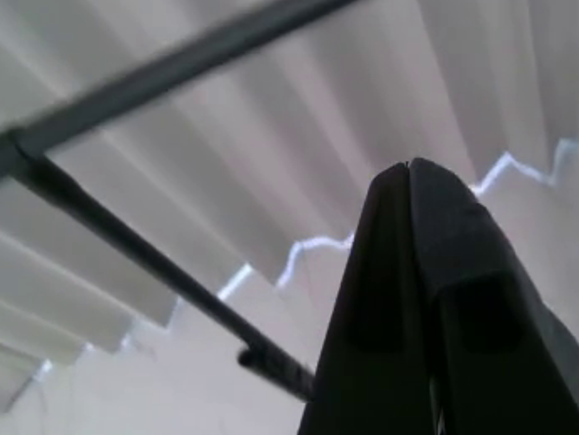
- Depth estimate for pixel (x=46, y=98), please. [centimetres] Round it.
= 106
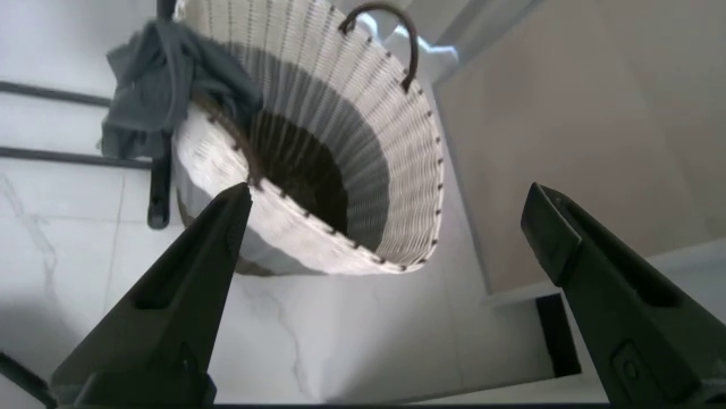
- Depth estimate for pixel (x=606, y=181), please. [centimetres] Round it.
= 89
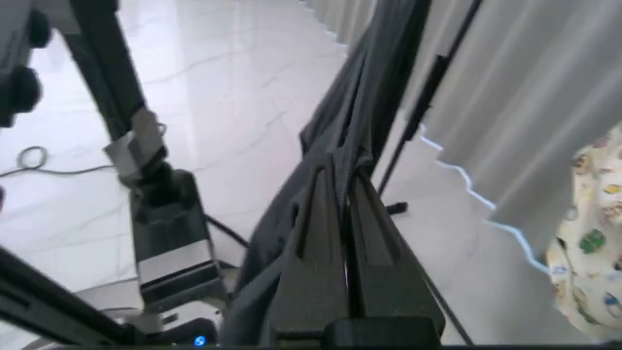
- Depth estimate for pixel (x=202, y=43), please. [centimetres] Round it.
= 226
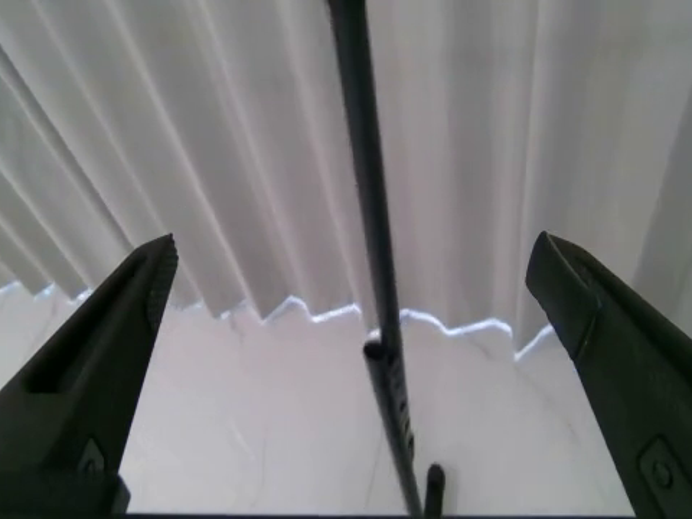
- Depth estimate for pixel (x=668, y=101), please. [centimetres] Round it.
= 85
